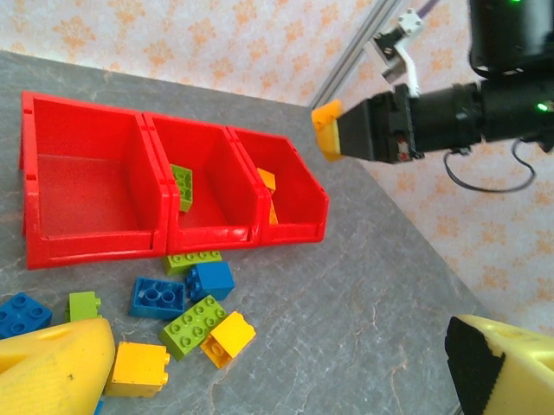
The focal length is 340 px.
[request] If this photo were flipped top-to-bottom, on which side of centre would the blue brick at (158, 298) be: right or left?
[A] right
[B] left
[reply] [B]
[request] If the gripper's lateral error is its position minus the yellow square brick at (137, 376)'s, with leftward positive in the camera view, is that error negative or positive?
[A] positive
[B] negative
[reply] [B]
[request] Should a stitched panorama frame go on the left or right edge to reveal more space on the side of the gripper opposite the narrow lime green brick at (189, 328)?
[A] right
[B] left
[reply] [A]
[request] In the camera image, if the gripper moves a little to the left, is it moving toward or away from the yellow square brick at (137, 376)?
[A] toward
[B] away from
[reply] [A]
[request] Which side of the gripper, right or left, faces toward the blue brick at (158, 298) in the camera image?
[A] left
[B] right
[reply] [A]
